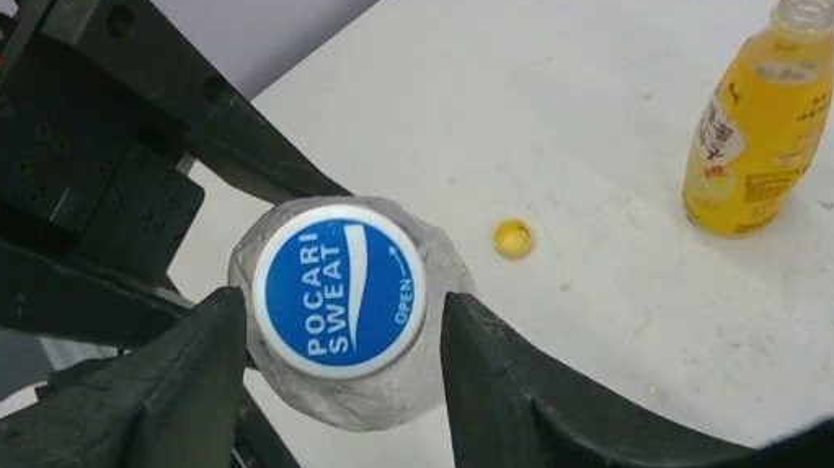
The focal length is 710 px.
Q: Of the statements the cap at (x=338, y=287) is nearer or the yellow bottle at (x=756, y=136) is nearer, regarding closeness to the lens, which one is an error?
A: the yellow bottle is nearer
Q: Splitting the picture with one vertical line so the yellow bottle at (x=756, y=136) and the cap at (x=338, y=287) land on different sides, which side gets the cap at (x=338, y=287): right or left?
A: left
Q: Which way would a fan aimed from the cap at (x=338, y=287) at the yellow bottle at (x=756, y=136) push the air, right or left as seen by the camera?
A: right
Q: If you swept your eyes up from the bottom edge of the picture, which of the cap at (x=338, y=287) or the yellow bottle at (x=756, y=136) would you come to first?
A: the cap
